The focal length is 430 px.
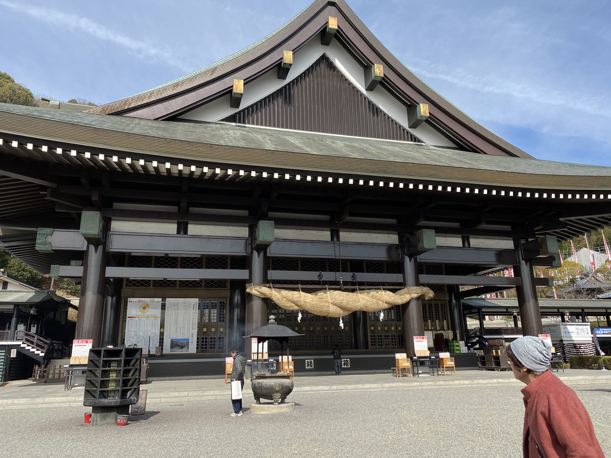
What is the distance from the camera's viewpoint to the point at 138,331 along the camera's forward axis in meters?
15.1

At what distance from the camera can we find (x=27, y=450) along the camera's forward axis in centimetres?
516

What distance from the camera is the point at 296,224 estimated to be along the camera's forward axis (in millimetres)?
12633

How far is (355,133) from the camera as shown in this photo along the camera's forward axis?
51.7ft

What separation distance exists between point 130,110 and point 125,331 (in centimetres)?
755

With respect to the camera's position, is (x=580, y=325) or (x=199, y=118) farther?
(x=580, y=325)

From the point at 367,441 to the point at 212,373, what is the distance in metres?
8.99

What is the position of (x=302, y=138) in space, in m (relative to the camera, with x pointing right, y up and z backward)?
(-0.11, 2.92, -13.84)

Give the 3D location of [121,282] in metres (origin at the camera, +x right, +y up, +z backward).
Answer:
(-6.51, -1.91, -15.18)

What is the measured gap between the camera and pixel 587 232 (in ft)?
52.4

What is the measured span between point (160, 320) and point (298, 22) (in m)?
11.6

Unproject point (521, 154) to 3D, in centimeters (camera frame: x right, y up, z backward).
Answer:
(833, 287, -1655)

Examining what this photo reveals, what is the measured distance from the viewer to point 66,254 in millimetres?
16922

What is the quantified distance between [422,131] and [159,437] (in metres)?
14.2

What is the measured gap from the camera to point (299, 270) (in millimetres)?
15625

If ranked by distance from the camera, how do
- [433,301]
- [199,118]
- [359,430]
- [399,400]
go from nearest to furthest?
1. [359,430]
2. [399,400]
3. [199,118]
4. [433,301]

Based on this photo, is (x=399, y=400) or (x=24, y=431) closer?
(x=24, y=431)

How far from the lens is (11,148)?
9039mm

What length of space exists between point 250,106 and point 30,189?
718 cm

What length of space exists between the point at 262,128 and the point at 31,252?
34.5 feet

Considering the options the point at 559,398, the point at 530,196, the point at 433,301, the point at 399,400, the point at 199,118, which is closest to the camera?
the point at 559,398

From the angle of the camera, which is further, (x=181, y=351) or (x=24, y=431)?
(x=181, y=351)

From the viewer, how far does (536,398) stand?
229 centimetres
